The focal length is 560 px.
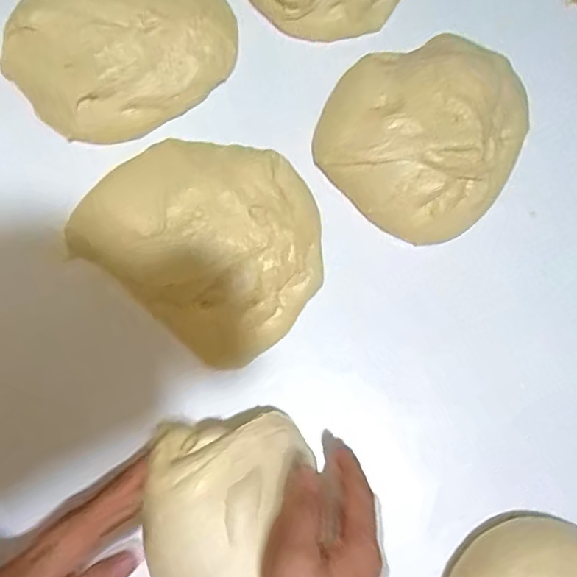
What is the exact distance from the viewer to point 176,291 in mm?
503

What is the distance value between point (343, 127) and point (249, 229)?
139 mm

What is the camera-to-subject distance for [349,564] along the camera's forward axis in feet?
1.220

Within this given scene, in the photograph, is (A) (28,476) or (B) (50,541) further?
(A) (28,476)

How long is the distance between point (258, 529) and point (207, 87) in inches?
16.83

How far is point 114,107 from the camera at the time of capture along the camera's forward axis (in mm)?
553

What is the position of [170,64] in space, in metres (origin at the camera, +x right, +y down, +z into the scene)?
(-0.117, -0.223, 0.554)

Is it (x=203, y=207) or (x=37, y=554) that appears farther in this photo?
(x=203, y=207)

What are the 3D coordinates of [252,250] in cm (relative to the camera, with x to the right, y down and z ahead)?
(-3.2, -3.4, 50.6)

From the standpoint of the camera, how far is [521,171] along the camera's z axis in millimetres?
588

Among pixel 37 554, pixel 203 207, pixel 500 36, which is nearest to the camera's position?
pixel 37 554

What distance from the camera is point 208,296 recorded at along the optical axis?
50.6cm

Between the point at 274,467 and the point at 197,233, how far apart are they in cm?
21.1

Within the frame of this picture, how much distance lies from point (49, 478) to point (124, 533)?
0.138m

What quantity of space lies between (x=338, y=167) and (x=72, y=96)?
0.270 meters

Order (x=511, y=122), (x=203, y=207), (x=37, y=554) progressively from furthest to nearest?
(x=511, y=122) → (x=203, y=207) → (x=37, y=554)

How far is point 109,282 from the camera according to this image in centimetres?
56.8

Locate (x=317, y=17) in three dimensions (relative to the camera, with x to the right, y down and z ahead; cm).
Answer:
(3.1, -28.7, 59.1)

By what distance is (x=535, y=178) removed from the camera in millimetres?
591

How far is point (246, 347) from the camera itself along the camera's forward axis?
1.736 feet

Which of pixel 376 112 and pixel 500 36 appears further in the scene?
pixel 500 36

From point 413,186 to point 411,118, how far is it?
6.4 centimetres

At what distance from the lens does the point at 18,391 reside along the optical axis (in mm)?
552
